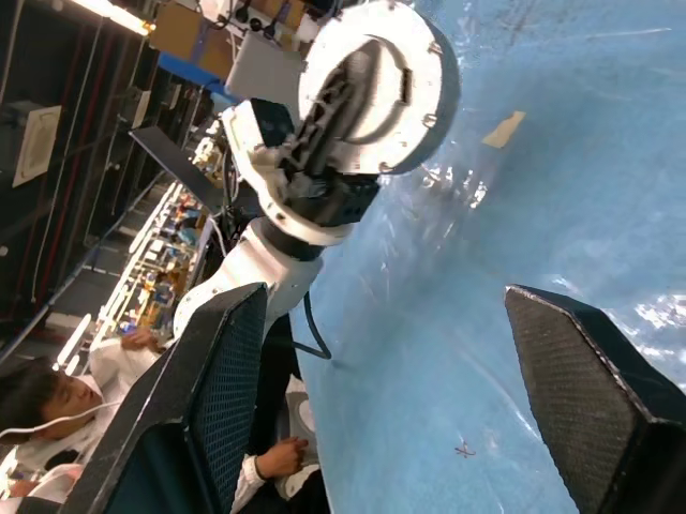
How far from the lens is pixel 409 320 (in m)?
0.28

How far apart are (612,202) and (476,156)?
0.373ft

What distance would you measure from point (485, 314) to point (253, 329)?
0.537 feet

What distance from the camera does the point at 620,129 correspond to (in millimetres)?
191

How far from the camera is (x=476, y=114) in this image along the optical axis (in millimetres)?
302

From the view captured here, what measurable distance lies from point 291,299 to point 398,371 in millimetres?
92

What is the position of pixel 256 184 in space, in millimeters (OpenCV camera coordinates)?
(-50, -46, 262)

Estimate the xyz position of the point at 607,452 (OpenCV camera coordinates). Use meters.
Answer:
(0.042, 0.030, 0.066)

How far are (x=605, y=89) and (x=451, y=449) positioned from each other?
19.4 cm

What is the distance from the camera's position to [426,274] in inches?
11.19

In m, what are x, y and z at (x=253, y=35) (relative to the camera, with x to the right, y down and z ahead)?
(-0.149, -0.392, 0.739)

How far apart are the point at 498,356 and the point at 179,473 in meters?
0.18

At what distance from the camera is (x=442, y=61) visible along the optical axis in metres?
0.20

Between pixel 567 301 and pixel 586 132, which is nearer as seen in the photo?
pixel 567 301

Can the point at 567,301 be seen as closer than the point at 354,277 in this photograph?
Yes

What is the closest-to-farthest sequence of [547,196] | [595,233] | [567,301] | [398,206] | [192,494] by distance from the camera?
[192,494]
[567,301]
[595,233]
[547,196]
[398,206]

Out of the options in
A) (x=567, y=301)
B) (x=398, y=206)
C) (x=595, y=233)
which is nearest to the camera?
(x=567, y=301)

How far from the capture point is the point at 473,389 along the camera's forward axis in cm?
21.3

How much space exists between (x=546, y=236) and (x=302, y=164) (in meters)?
0.13

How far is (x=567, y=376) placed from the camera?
77 millimetres

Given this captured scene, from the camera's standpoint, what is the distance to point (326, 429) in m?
0.34

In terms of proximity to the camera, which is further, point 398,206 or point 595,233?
point 398,206

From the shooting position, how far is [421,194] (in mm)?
331
